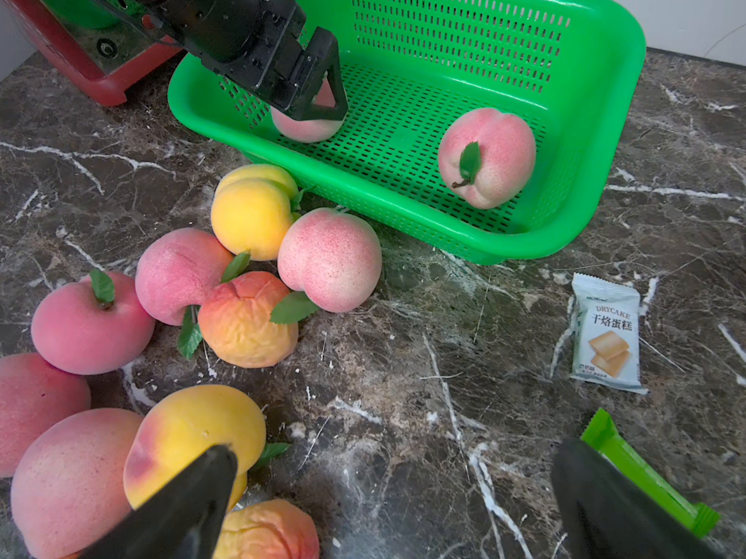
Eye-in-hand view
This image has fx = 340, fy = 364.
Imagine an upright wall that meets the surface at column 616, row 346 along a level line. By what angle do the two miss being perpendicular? 2°.
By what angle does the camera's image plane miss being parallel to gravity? 66°.
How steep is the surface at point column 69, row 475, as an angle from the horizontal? 25°.
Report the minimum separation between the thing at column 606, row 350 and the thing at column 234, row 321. 216 millimeters.
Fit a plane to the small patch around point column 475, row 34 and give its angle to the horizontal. 81°.
